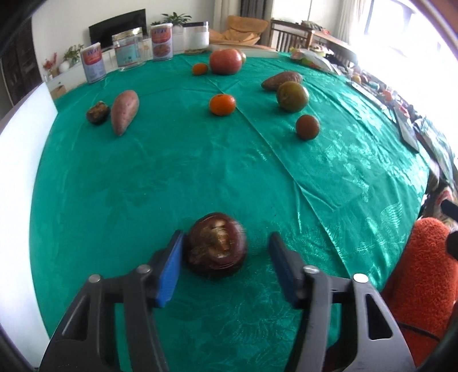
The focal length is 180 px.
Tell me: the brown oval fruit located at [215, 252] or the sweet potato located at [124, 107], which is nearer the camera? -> brown oval fruit
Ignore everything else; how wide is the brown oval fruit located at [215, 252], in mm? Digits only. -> 39
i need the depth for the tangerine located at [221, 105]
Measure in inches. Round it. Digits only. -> 8
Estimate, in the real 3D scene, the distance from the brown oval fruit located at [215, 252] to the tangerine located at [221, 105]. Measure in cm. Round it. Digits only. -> 17
